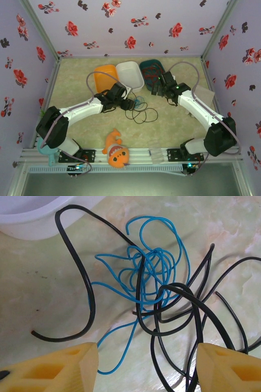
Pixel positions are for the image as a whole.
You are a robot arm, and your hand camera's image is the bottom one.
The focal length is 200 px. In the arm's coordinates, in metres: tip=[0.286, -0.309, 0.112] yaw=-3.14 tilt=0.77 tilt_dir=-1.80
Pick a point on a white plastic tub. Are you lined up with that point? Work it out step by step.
White plastic tub: at (59, 205)
Where the gripper would land, going straight down: (125, 332)
Gap right in the picture ~ -0.055 m
Gap up in the picture ~ 0.083 m
Picture right, in the arm's axes = (cos(yaw), sin(yaw)) = (cos(-3.14), sin(-3.14)) = (-1.000, -0.002)
Picture up, in the arm's axes = (-sin(yaw), cos(yaw)) = (0.002, -1.000)
Move = gap right * picture right + gap up * picture up = -0.055 * (-1.000, -0.002) + 0.083 * (0.002, -1.000) = (0.055, -0.083) m
New position = tip + move = (0.286, -0.309) + (0.055, -0.083) = (0.341, -0.392) m
Length of the move = sqrt(0.055**2 + (-0.083)**2) = 0.100 m
Lined up (within 0.02 m)? 0.100 >= 0.02, so no
